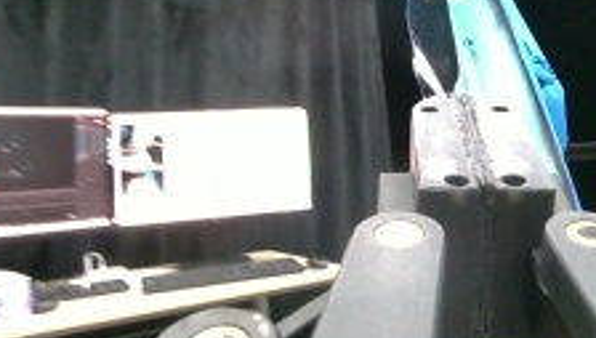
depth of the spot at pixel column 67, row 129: 67 in.
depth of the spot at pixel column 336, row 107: 90 in.
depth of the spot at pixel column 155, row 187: 71 in.
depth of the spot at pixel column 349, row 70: 92 in.
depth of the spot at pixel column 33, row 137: 66 in.
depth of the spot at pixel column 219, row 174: 73 in.
